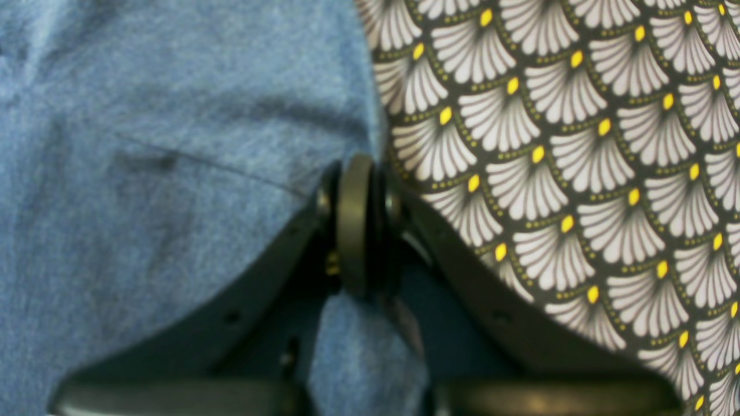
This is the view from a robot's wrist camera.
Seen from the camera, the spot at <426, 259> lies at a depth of 0.08 m.
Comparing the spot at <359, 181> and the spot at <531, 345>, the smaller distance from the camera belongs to the spot at <531, 345>.
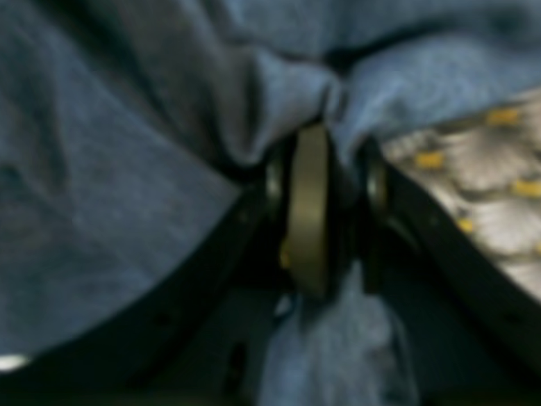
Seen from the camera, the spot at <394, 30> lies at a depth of 0.10 m.
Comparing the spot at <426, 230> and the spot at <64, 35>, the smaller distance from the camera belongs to the spot at <426, 230>.
